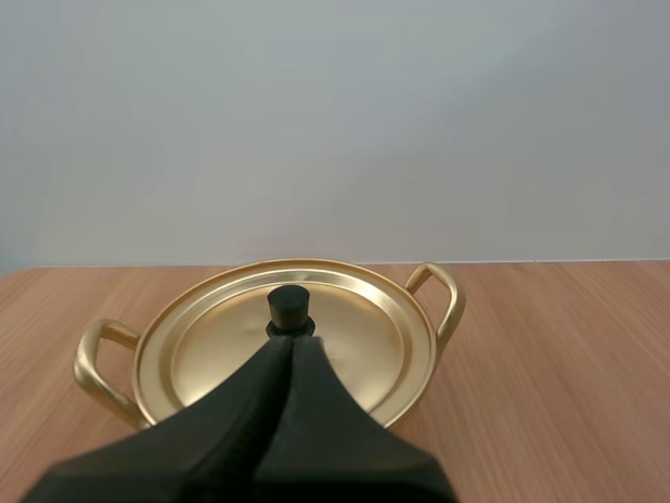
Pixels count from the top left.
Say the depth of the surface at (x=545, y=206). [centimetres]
42 cm
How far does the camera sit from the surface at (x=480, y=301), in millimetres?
388 mm
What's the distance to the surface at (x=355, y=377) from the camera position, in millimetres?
222 mm
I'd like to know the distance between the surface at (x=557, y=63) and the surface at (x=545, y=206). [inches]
5 in
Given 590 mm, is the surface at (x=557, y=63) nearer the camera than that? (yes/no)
yes
